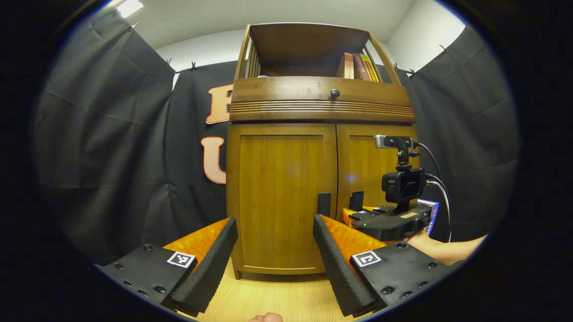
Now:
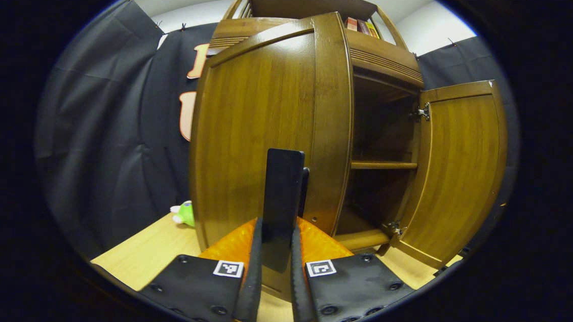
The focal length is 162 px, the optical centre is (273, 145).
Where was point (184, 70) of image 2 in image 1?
[201, 113]
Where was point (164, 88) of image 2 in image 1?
[185, 132]
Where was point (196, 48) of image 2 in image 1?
[211, 92]
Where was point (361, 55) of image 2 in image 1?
[357, 107]
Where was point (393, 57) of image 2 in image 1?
[385, 99]
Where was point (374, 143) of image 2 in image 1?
hidden
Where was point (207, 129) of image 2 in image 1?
[241, 184]
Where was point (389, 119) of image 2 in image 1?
hidden
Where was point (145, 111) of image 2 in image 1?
[169, 153]
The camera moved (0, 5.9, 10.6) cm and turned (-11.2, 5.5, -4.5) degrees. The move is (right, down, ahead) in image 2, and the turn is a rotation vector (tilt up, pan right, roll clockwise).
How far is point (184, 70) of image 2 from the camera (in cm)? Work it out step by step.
Match in image 1: (201, 113)
Lens distortion: too large to triangulate
Depth ≈ 79.1 cm
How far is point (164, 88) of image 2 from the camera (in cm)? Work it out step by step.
Match in image 1: (185, 132)
Lens distortion: too large to triangulate
Depth ≈ 79.8 cm
